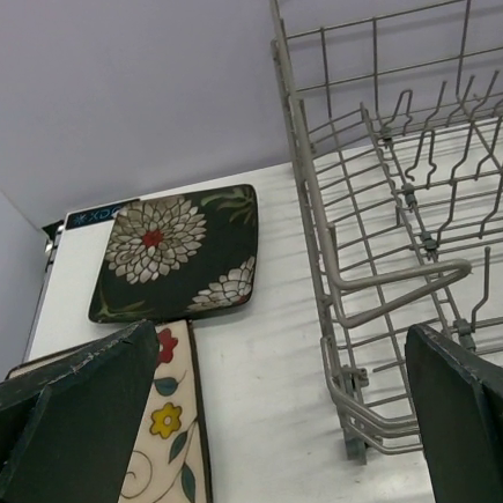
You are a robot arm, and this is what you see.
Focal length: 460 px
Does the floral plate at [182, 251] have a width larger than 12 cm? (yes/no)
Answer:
yes
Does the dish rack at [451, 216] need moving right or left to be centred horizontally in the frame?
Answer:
left
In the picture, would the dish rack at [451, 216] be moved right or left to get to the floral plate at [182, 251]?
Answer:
left
